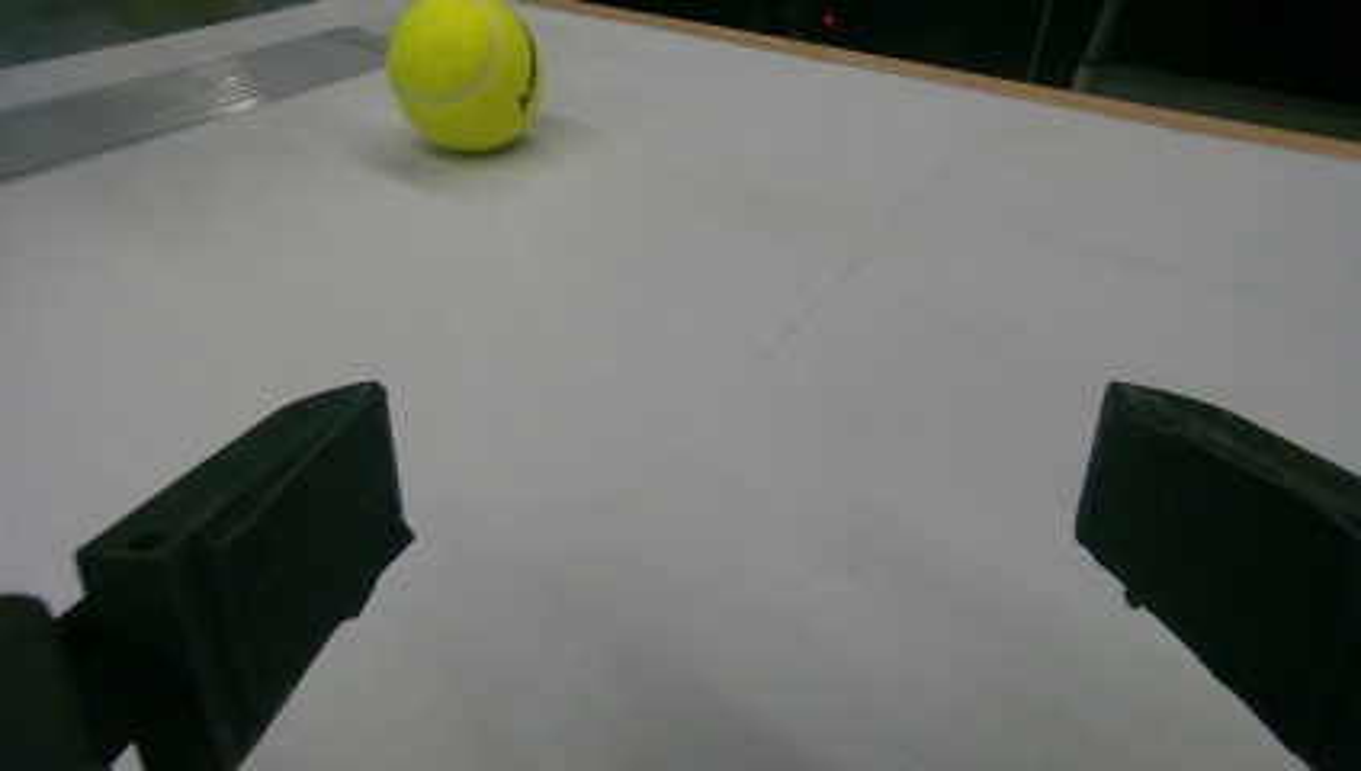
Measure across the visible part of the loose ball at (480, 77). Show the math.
Physical size ≈ 6.2 cm
Endpoints: (390, 77), (540, 77)
Apparent size = 540 - 390 = 150 px
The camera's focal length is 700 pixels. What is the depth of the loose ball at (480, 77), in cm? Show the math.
Depth = focal length · physical size / apparent size = 700 · 6.2 / 150 = 28.9 cm
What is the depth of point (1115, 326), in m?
0.22
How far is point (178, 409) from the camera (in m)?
0.19
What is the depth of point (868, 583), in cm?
15.1
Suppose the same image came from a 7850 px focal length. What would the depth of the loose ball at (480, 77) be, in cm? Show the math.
Depth = focal length · physical size / apparent size = 7850 · 6.2 / 150 = 324.5 cm
